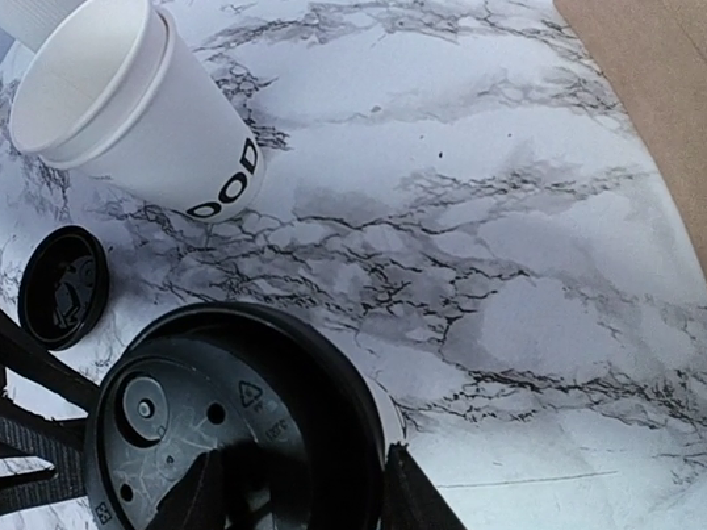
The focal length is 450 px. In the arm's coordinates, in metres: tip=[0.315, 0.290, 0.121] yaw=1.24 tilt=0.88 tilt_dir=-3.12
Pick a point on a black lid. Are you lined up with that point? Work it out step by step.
Black lid: pixel (65, 287)
Where the gripper would land if it went straight down: (303, 473)
Error right in the image ≈ -0.231 m
Error up in the image ≈ 0.093 m
Image right, in the arm's axes = (cos(yaw), sin(yaw)) = (cos(1.24), sin(1.24)) = (0.325, 0.946)
Image up, in the arm's axes = (-sin(yaw), cos(yaw)) = (-0.946, 0.325)
Move = error right × image right + error up × image up = -0.231 × (0.325, 0.946) + 0.093 × (-0.946, 0.325) = (-0.163, -0.188) m
Target = tip + move = (0.315, 0.290) + (-0.163, -0.188) = (0.152, 0.102) m
Length of the move = √((-0.163)² + (-0.188)²) = 0.249 m
Lined up (within 0.02 m)? 0.249 ≥ 0.02, so no
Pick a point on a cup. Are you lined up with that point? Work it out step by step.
Cup: pixel (153, 129)
Where the gripper would land if it went straight down: (303, 473)
Error right in the image ≈ -0.070 m
Error up in the image ≈ 0.121 m
Image right, in the arm's axes = (cos(yaw), sin(yaw)) = (cos(1.24), sin(1.24)) = (0.325, 0.946)
Image up, in the arm's axes = (-sin(yaw), cos(yaw)) = (-0.946, 0.325)
Move = error right × image right + error up × image up = -0.070 × (0.325, 0.946) + 0.121 × (-0.946, 0.325) = (-0.137, -0.027) m
Target = tip + move = (0.315, 0.290) + (-0.137, -0.027) = (0.178, 0.263) m
Length of the move = √((-0.137)² + (-0.027)²) = 0.140 m
Lined up (within 0.02 m)? 0.140 ≥ 0.02, so no
